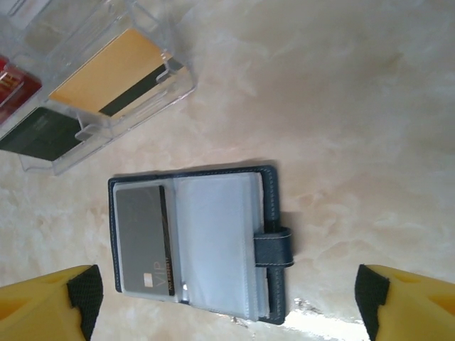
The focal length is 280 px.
A crop window starts centred on the image; to move it farther from the red card at (19, 85), should it slide left or right? Right
Suppose another picture is butted against this photo's right edge. Is the black card at (43, 136) nearer that shared border than the opposite edge? No
